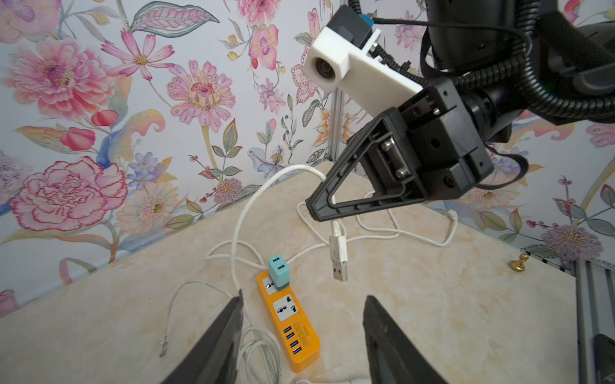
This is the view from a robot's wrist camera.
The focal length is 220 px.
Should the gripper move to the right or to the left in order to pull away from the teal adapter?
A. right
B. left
A.
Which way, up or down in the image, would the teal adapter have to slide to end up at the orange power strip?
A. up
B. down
B.
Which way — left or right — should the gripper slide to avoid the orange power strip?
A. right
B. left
A.
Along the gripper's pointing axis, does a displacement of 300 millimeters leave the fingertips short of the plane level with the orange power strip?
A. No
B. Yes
A.
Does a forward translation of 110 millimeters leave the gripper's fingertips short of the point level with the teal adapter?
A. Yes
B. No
A.
